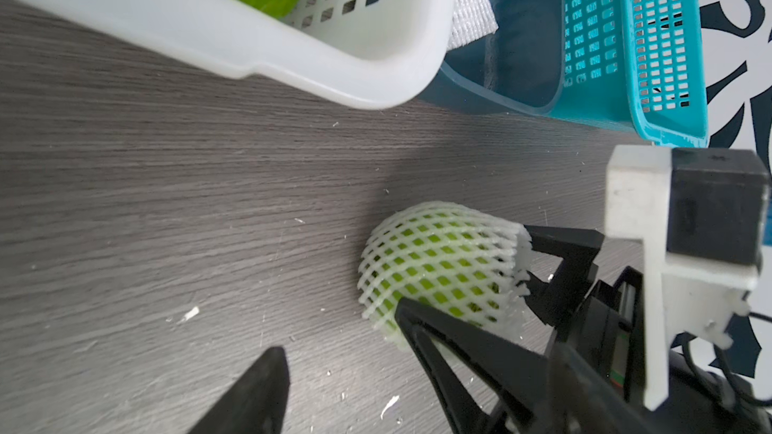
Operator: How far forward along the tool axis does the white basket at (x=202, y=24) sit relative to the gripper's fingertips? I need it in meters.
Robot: about 0.019 m
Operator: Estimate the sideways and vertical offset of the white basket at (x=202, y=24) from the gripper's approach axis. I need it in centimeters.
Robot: left by 4.5 cm, then up by 7.9 cm
